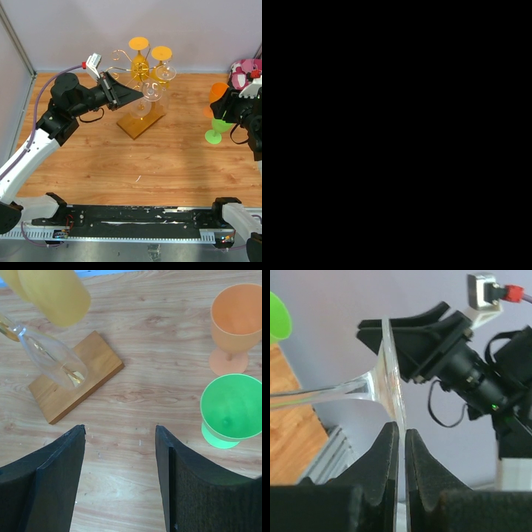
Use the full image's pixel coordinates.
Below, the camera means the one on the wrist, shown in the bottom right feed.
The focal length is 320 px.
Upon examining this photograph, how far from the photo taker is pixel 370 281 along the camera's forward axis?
0.709 m

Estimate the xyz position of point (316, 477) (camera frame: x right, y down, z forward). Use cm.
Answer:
(-19.2, 17.5, 73.6)

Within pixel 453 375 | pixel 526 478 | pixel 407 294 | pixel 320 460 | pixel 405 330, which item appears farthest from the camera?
pixel 320 460

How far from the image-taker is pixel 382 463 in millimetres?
96

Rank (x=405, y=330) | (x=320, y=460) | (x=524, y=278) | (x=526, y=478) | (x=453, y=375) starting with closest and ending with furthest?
(x=405, y=330) → (x=453, y=375) → (x=526, y=478) → (x=524, y=278) → (x=320, y=460)

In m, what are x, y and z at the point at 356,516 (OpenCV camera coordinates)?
(-0.005, 0.013, 0.036)

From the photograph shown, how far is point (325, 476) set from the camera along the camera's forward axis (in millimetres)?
762

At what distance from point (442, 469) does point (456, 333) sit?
285 millimetres

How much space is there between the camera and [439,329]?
14.13 inches

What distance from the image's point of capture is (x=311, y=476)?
2.374 feet

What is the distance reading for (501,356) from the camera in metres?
0.398

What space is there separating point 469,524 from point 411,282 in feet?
2.340

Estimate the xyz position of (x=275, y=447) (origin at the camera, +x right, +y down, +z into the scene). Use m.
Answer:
(-0.253, 0.094, 0.647)

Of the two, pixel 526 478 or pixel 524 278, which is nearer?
pixel 526 478

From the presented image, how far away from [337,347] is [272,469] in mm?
328

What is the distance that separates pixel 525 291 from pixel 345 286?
0.396 metres

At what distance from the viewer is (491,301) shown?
373 mm

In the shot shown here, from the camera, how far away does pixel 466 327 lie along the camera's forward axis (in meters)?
0.355

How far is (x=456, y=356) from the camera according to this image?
386mm

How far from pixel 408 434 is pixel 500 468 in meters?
0.362

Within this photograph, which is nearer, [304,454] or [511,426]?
[511,426]

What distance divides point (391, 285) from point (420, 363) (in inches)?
15.42

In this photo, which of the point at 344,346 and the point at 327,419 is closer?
the point at 344,346
